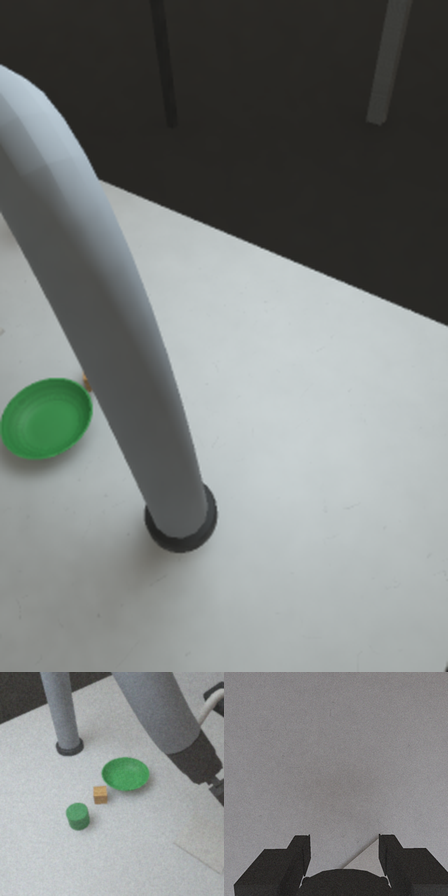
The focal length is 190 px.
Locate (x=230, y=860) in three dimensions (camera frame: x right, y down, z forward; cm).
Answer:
(-12.8, 9.4, 23.1)

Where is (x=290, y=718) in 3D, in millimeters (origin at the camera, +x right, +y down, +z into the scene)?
(-89, -128, 369)

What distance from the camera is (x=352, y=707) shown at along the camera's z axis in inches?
15.95

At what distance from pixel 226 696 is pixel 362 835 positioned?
0.379m

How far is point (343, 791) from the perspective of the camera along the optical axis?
11.63 inches

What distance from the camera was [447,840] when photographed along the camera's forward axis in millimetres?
270

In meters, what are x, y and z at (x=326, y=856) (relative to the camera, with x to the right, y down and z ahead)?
(-0.012, 0.094, 0.243)

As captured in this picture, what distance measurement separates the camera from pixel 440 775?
1.085ft

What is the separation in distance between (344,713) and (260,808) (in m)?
0.255

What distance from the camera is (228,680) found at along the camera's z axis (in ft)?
1.349

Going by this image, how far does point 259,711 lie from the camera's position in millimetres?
370

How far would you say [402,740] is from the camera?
36.8 centimetres

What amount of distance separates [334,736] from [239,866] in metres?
0.256

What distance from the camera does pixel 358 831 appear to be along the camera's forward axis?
26.5 centimetres

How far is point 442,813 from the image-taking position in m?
0.291
